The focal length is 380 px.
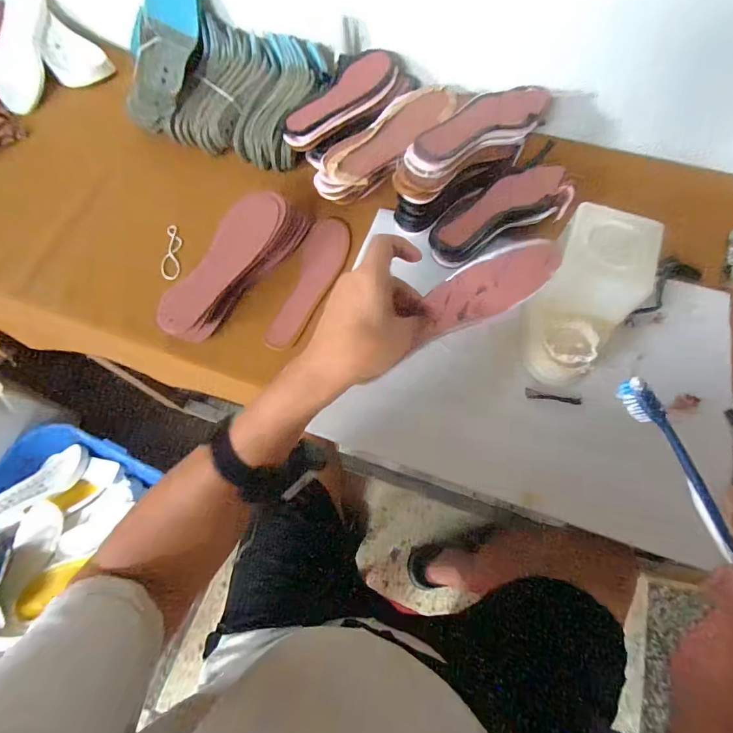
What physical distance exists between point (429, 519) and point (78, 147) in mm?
1204

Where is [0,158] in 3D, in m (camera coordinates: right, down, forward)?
(-0.675, -0.385, 0.704)

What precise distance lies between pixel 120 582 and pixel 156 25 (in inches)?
31.12

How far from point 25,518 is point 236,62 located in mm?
1141

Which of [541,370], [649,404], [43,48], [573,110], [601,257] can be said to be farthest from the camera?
[43,48]

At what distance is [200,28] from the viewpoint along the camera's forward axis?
2.125ft

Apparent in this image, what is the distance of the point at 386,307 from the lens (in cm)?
31.8

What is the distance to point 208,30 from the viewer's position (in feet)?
2.148

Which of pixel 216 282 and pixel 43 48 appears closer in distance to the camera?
pixel 216 282

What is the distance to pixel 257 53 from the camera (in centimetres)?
64.5

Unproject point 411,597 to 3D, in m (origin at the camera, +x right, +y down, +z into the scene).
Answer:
(0.118, 0.601, 1.003)

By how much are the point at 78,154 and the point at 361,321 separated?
875 millimetres

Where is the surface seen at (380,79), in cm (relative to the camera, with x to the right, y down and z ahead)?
(2.3, -46.8, 61.8)

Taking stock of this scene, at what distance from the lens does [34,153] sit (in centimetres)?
74.4

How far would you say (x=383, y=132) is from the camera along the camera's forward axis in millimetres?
578

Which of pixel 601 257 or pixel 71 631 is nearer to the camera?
pixel 71 631

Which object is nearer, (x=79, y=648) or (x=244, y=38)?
(x=79, y=648)

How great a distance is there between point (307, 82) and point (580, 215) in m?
0.487

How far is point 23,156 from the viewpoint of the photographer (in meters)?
0.730

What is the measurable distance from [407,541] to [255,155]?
0.973 metres

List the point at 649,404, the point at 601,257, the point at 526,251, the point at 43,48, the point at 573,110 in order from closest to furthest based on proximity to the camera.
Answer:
the point at 649,404, the point at 526,251, the point at 601,257, the point at 573,110, the point at 43,48

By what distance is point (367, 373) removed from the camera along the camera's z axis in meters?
0.323

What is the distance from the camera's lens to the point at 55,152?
76.8 centimetres
